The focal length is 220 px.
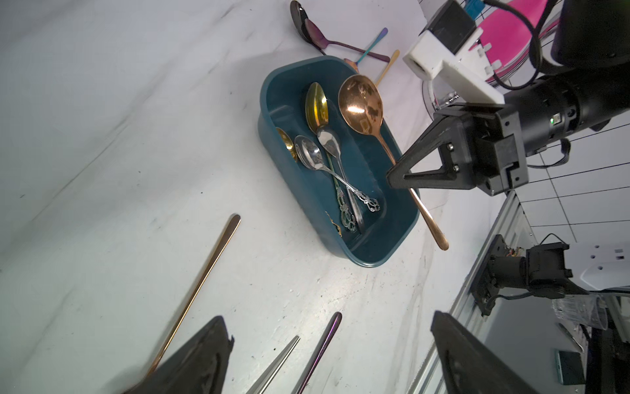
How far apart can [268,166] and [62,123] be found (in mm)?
180

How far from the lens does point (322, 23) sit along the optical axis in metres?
0.381

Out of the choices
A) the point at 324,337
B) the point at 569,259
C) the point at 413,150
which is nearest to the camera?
the point at 413,150

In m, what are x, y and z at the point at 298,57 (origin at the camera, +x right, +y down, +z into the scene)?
(-0.042, -0.201, 0.338)

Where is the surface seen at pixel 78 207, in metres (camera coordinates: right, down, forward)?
(-0.210, 0.008, 0.188)

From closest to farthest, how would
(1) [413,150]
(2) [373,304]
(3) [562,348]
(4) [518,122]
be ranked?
(4) [518,122] → (1) [413,150] → (2) [373,304] → (3) [562,348]

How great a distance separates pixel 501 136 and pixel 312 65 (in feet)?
0.705

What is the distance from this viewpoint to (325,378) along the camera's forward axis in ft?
0.894

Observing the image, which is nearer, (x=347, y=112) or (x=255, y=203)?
(x=347, y=112)

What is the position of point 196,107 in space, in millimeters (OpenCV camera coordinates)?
(-147, -96, 250)

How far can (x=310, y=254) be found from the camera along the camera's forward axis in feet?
0.956

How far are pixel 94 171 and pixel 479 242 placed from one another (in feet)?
2.188

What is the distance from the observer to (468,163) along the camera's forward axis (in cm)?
19.3

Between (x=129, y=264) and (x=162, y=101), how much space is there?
0.508 feet

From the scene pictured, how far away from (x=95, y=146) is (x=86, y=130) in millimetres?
15

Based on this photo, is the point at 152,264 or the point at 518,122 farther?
the point at 152,264

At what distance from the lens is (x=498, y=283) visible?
483mm

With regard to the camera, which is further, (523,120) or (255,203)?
(255,203)

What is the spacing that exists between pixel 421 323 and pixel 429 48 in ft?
1.240

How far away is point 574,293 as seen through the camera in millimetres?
378

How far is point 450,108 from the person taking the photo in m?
0.207

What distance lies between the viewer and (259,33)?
0.310 metres

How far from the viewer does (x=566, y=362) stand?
601 millimetres
